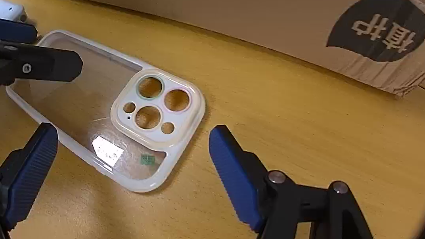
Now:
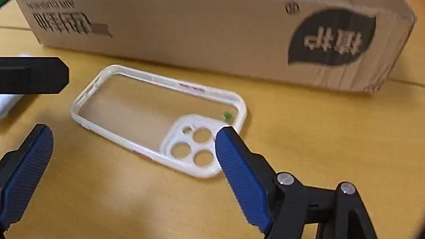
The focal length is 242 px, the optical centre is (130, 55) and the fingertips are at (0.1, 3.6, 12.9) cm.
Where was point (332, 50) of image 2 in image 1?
[379, 42]
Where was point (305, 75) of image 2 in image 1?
[339, 62]
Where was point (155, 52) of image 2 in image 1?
[156, 3]
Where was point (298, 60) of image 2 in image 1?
[339, 44]
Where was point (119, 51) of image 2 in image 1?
out of view
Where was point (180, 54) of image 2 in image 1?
[187, 11]
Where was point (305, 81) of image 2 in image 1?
[337, 69]
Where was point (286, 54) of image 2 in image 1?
[328, 34]
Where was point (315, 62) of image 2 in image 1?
[356, 51]
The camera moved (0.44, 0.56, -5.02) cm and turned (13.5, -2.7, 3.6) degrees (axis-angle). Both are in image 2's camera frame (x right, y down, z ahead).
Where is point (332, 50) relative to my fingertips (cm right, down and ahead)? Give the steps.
In image 1: (379, 42)
Lens distortion: too large to triangulate
Estimated depth ~ 12.3 cm
Right of the camera ~ 13.8 cm
Down from the camera ~ -0.3 cm
Offset = (right, down, depth) - fingertips = (13.8, -0.3, 12.3) - (0.1, 3.6, 12.9) = (13.7, -3.9, -0.6) cm
Between the fingers? no
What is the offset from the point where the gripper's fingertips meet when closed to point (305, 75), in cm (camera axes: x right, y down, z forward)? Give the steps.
In image 1: (339, 62)
Lens distortion: too large to triangulate
Estimated depth ~ 15.2 cm
Right of the camera ~ 13.6 cm
Down from the camera ~ 1.5 cm
Offset = (right, down, depth) - fingertips = (13.6, 1.5, 15.2) - (0.1, 3.6, 12.9) = (13.5, -2.1, 2.3) cm
Between the fingers? no
